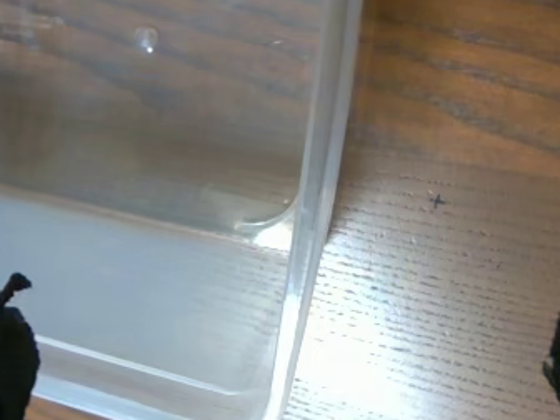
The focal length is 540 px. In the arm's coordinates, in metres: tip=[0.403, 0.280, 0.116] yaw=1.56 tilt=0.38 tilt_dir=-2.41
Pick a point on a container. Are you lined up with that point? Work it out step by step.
Container: at (62, 24)
Going straight down, the gripper lands at: (372, 196)
Gap right in the picture ≈ -0.137 m
Gap up in the picture ≈ 0.069 m
Picture right, in the arm's axes = (cos(yaw), sin(yaw)) = (cos(1.56), sin(1.56)) = (0.011, 1.000)
Picture up, in the arm's axes = (-sin(yaw), cos(yaw)) = (-1.000, 0.011)
Move = gap right × picture right + gap up × picture up = -0.137 × (0.011, 1.000) + 0.069 × (-1.000, 0.011) = (-0.071, -0.136) m
Goal = tip + move = (0.403, 0.280) + (-0.071, -0.136) = (0.332, 0.144) m
Distance to move = √((-0.071)² + (-0.136)²) = 0.153 m
Lined up (within 0.02 m)? 0.153 ≥ 0.02, so no
